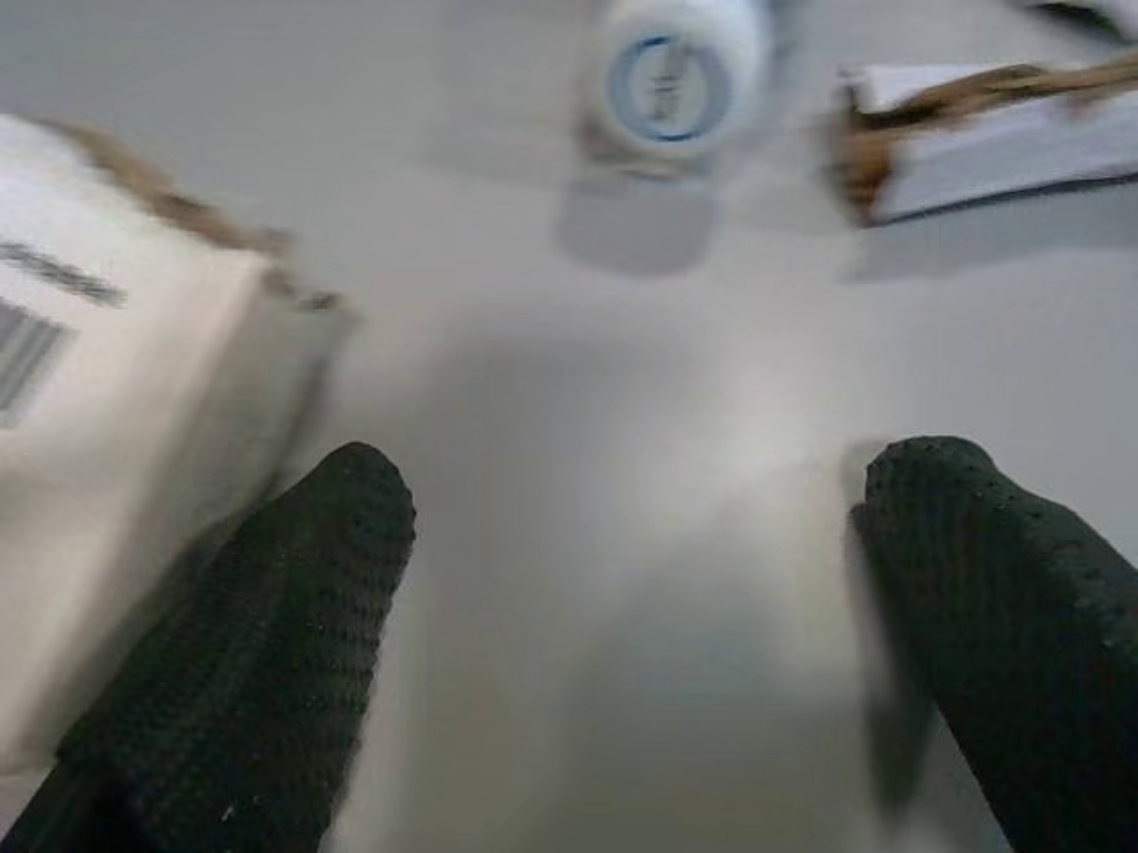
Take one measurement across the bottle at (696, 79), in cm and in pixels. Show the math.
Real size ≈ 3.2 cm
Edge pixels: (587, 79), (765, 79)
Apparent size = 765 - 587 = 178 px
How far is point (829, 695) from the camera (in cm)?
9.1
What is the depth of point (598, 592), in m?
0.097
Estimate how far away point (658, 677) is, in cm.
9.2
